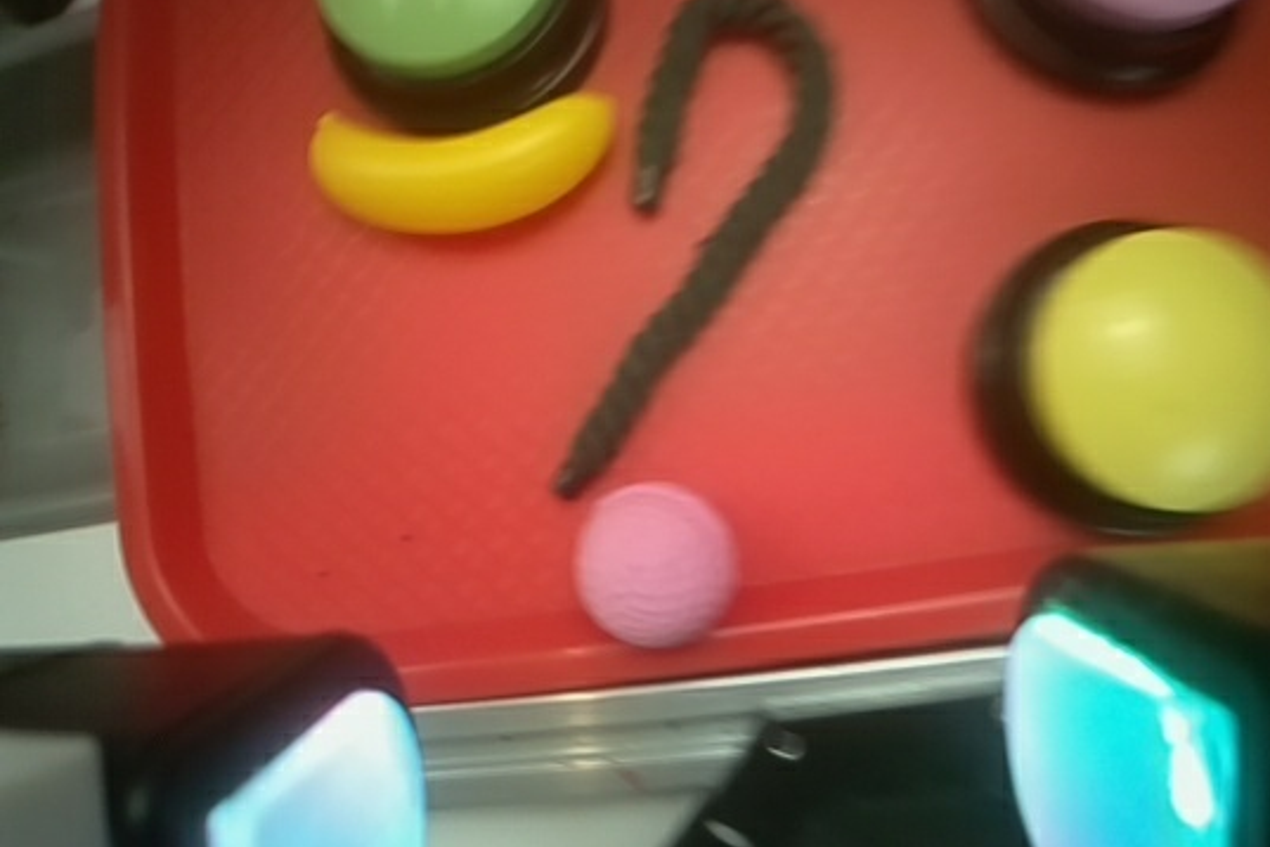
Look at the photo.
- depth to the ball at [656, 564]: 0.19 m.
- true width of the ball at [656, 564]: 0.04 m.
